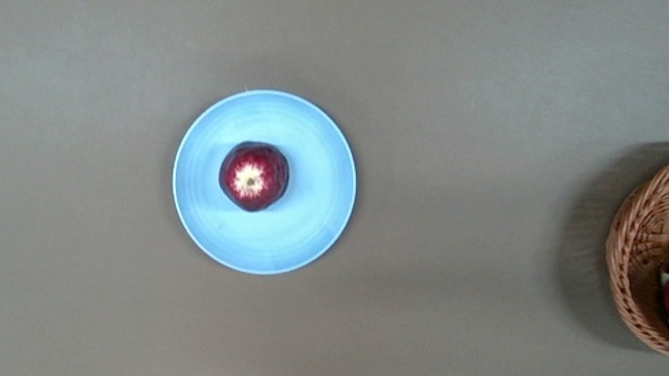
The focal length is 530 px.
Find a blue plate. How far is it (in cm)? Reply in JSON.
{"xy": [279, 238], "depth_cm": 60.8}
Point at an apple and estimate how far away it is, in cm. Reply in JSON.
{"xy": [256, 172], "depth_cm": 51.0}
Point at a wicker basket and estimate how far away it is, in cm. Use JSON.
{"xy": [661, 220], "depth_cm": 58.8}
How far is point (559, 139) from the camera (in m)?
0.592
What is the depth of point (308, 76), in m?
0.578
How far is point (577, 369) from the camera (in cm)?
65.6
